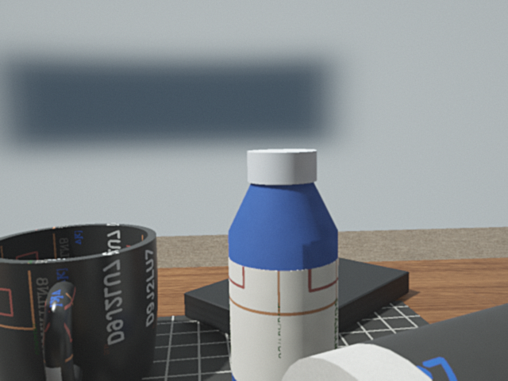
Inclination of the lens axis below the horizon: 7°
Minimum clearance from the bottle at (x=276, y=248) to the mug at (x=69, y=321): 44 millimetres
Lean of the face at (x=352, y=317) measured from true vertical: 0°
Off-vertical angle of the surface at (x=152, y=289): 2°
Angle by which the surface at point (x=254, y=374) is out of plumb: 0°
